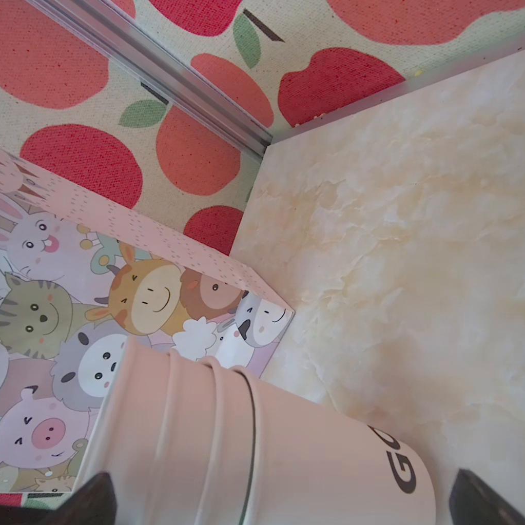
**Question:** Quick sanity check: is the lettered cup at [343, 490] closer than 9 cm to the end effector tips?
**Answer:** Yes

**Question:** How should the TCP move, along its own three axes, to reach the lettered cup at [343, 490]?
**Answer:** Right by 2.7 cm, down by 4.6 cm, forward by 3.1 cm

